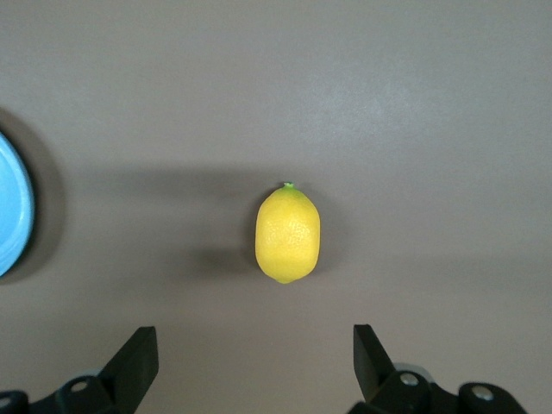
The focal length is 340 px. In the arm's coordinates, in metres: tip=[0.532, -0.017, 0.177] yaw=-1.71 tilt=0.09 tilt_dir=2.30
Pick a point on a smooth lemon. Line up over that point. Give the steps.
Smooth lemon: at (288, 234)
Going straight down, the gripper lands at: (272, 249)
Gap right in the picture ≈ 0.014 m
Gap up in the picture ≈ 0.014 m
Picture right, in the arm's axes = (cos(yaw), sin(yaw)) = (cos(-1.71), sin(-1.71)) = (-0.139, -0.990)
Picture up, in the arm's axes = (-sin(yaw), cos(yaw)) = (0.990, -0.139)
Move = gap right × picture right + gap up × picture up = 0.014 × (-0.139, -0.990) + 0.014 × (0.990, -0.139) = (0.012, -0.016) m
New position = tip + move = (0.532, -0.017) + (0.012, -0.016) = (0.544, -0.033) m
Length of the move = √(0.012² + (-0.016)²) = 0.02000 m
Lined up already (within 0.02 m)? 0.02000 ≥ 0.02, so no
